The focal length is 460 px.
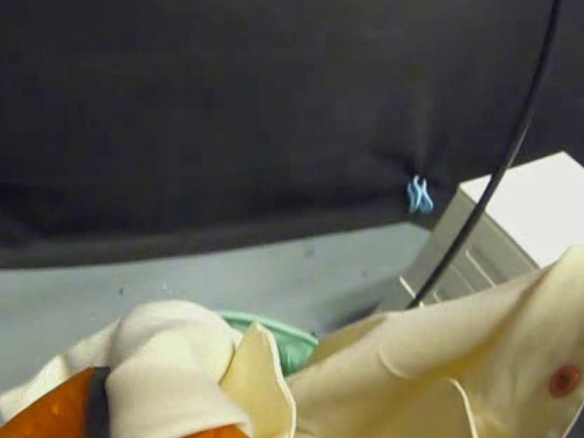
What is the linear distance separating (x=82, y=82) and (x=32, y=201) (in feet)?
1.241

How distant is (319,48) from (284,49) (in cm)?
8.2

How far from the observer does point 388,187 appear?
4.490ft

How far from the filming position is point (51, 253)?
1038 millimetres

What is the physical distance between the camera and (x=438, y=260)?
2.701 feet

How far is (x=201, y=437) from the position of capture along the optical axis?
105 millimetres

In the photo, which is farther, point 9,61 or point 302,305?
point 302,305

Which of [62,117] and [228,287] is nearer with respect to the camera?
[62,117]

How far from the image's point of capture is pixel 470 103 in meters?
1.107

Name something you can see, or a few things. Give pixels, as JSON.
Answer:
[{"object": "cream garment", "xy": [449, 376]}]

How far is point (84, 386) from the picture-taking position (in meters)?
0.120

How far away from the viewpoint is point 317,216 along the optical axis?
1369 millimetres

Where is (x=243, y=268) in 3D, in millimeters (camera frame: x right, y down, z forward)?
(-131, 158, 1258)

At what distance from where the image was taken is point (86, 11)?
24.95 inches

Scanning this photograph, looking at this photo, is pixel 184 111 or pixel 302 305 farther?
pixel 302 305

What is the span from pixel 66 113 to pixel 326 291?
2.942 feet

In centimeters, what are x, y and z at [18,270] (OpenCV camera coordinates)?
(-68.1, 16.8, 98.8)

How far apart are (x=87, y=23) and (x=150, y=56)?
5.71 inches
